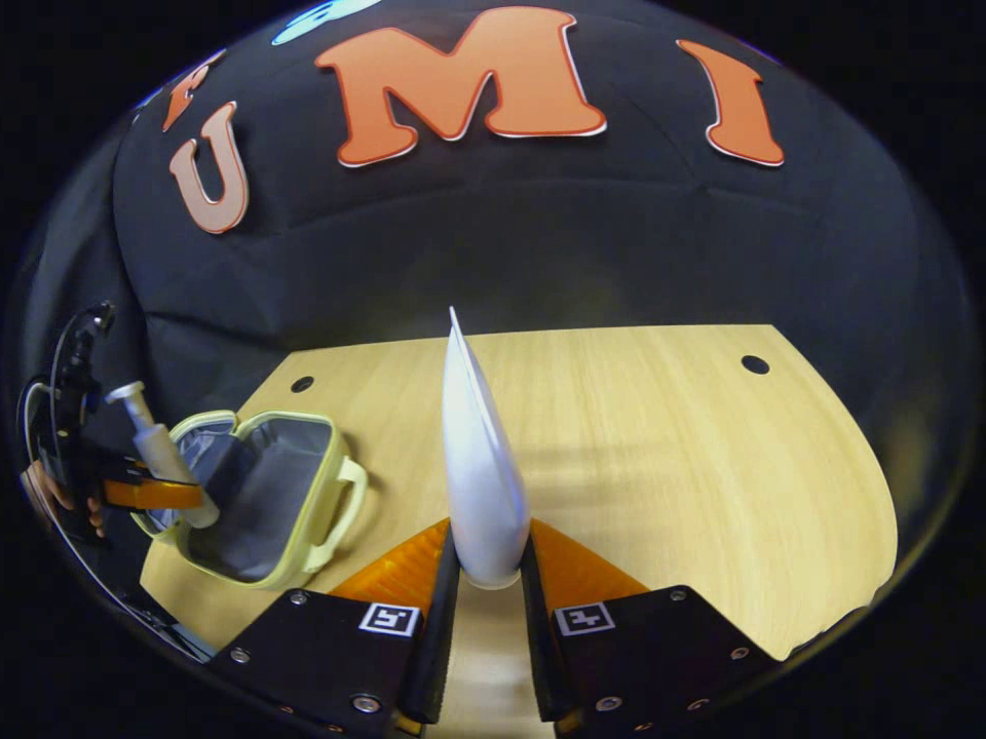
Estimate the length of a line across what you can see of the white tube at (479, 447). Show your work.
True size ≈ 2.2 cm
Edge pixels: (443, 452), (509, 444)
Size in pixels = sqrt((509 - 443)^2 + (452 - 444)^2) = 66 px
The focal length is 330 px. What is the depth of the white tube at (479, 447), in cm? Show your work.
Distance = focal length * true size / size in pixels = 330 * 2.2 / 66 = 11.0 cm
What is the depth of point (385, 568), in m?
0.096
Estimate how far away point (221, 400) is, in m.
0.677
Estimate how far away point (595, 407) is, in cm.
42.9
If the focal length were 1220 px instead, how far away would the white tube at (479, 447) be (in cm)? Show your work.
Distance = focal length * true size / size in pixels = 1220 * 2.2 / 66 = 40.7 cm
